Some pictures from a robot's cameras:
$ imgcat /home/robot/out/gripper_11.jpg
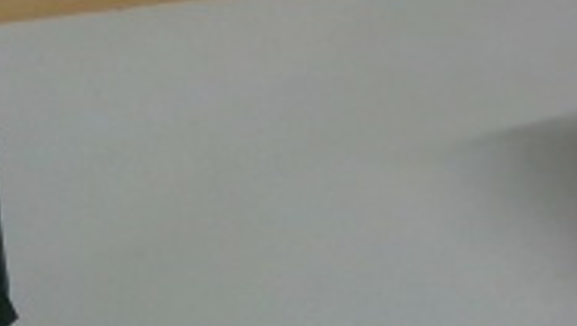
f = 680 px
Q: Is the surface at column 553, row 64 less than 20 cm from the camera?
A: no
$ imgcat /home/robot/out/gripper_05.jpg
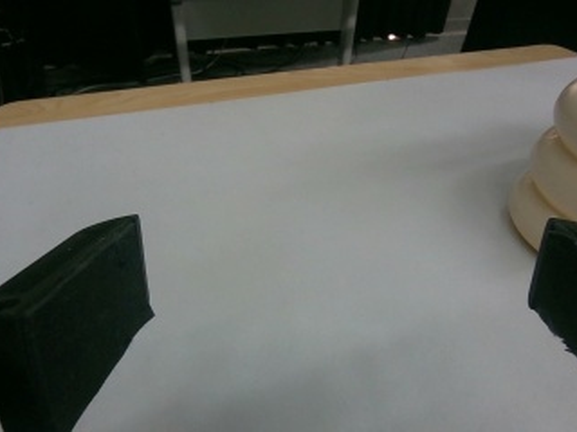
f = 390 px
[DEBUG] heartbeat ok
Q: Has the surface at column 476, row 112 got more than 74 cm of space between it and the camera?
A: no
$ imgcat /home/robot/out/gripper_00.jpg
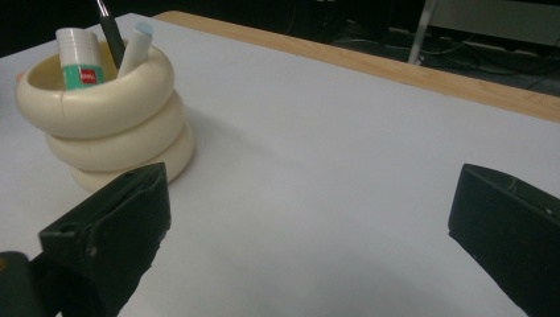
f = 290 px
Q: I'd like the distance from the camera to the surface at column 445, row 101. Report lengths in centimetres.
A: 32.1 cm
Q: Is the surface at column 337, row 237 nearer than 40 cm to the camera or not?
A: yes
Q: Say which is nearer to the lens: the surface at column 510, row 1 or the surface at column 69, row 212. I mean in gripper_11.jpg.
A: the surface at column 69, row 212
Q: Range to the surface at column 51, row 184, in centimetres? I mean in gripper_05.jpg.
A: 27.8 cm
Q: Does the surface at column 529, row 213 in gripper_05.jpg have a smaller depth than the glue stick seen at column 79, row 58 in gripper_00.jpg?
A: no
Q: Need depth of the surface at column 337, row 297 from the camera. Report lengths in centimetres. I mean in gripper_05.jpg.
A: 21.4 cm
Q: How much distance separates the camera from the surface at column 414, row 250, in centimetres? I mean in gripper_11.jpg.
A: 26.1 cm
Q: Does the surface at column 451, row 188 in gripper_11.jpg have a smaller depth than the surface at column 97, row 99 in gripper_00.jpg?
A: no
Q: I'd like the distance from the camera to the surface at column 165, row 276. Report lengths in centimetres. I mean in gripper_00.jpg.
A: 19.0 cm
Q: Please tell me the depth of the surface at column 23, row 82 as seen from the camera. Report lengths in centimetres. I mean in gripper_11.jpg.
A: 32.7 cm
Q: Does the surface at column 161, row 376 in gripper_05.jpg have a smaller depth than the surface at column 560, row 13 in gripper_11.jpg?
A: yes
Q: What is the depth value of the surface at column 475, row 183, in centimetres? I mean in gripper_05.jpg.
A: 29.8 cm
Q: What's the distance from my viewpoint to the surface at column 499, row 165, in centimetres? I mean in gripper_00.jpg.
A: 24.9 cm
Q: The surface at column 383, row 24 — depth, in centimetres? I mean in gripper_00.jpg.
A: 158.3 cm
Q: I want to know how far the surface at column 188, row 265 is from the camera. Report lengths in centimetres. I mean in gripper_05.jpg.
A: 22.8 cm
